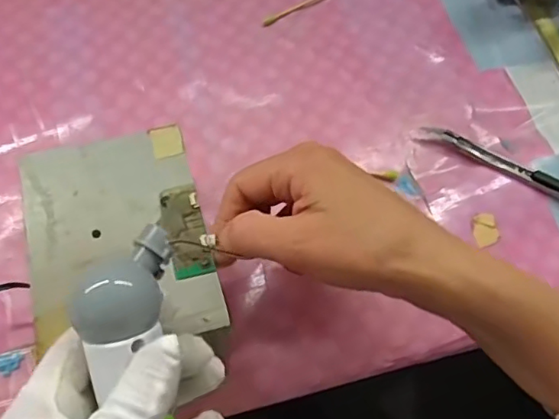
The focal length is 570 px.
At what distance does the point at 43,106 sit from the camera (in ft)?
1.268

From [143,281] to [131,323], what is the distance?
0.059 feet

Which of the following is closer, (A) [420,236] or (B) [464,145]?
(A) [420,236]

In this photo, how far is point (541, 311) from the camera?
26.1cm

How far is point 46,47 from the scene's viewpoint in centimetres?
41.3

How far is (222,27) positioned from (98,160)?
0.569 ft

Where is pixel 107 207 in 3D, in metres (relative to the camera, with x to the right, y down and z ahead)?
(-0.092, -0.001, 0.301)

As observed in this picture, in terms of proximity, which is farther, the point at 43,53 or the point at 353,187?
the point at 43,53

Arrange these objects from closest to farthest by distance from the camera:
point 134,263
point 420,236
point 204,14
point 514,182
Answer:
point 134,263 → point 420,236 → point 514,182 → point 204,14

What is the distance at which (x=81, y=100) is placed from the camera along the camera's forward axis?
0.390 meters

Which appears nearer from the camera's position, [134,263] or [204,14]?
[134,263]

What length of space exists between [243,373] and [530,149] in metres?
0.248

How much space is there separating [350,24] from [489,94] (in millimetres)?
117

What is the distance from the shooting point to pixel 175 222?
0.297 m

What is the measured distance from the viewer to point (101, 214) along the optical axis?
0.982 ft

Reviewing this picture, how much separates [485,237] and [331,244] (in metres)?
0.159

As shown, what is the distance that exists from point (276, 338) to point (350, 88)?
0.191 metres

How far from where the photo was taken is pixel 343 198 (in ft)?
0.852

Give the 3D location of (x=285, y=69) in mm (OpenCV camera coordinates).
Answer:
(5, -103, 420)

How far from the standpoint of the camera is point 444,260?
25.9 cm

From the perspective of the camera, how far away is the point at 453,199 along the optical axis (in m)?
0.380

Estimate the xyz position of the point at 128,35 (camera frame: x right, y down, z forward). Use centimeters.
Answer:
(-11.3, -13.0, 42.1)

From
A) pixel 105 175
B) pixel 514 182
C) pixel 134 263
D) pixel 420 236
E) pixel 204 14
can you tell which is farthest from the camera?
pixel 204 14
